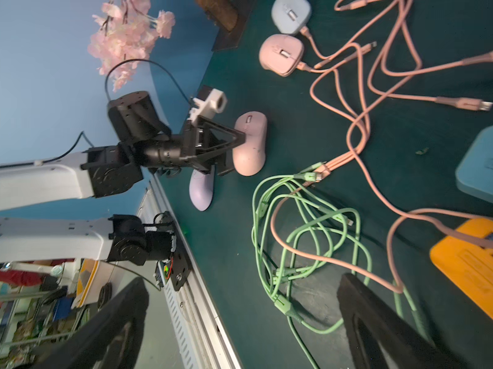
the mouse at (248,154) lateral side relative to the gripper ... Right
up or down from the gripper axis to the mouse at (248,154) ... Down
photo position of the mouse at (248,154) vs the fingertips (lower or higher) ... Higher
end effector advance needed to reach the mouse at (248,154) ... 27.1 centimetres
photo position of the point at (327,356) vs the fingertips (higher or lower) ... Lower
